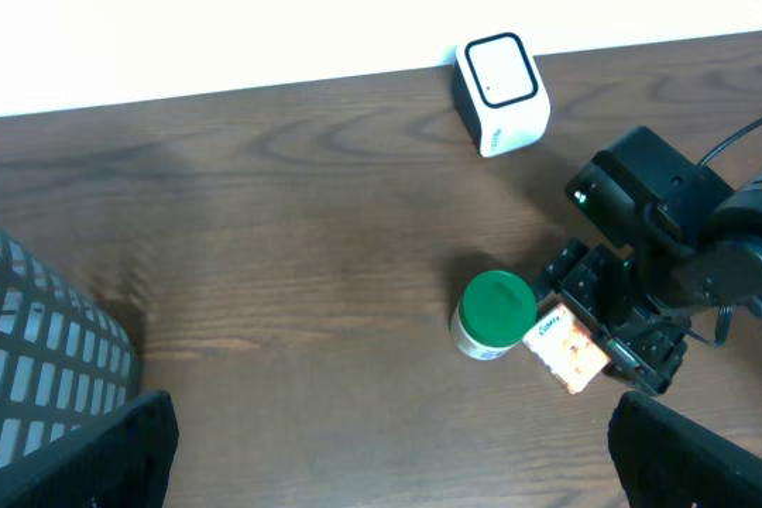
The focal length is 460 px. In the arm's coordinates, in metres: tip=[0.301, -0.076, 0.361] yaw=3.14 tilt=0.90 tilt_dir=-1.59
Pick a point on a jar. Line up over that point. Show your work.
Jar: at (494, 316)
Spot straight below the gripper: (378, 458)
Offset right in the image ≈ 0.100 m
Offset up in the image ≈ 0.114 m
Image right, in the arm's axes = (cos(yaw), sin(yaw)) = (cos(3.14), sin(3.14)) = (-1.000, 0.002)
Image up, in the arm's axes = (-sin(yaw), cos(yaw)) = (-0.002, -1.000)
Move = offset right × image right + offset up × image up = 0.100 × (-1.000, 0.002) + 0.114 × (-0.002, -1.000) = (-0.100, -0.114) m
Target = tip + move = (0.301, -0.076) + (-0.100, -0.114) = (0.201, -0.190) m
Distance to move = √((-0.100)² + (-0.114)²) = 0.152 m
Already lined up (within 0.02 m)? 0.152 ≥ 0.02, so no
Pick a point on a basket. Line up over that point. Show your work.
Basket: at (37, 364)
Spot straight below the gripper: (378, 458)
Offset right in the image ≈ -0.218 m
Offset up in the image ≈ 0.049 m
Image right, in the arm's axes = (cos(yaw), sin(yaw)) = (cos(3.14), sin(3.14)) = (-1.000, 0.002)
Image up, in the arm's axes = (-sin(yaw), cos(yaw)) = (-0.002, -1.000)
Move = offset right × image right + offset up × image up = -0.218 × (-1.000, 0.002) + 0.049 × (-0.002, -1.000) = (0.218, -0.049) m
Target = tip + move = (0.301, -0.076) + (0.218, -0.049) = (0.519, -0.125) m
Distance to move = √(0.218² + (-0.049)²) = 0.223 m
Already lined up (within 0.02 m)? 0.223 ≥ 0.02, so no
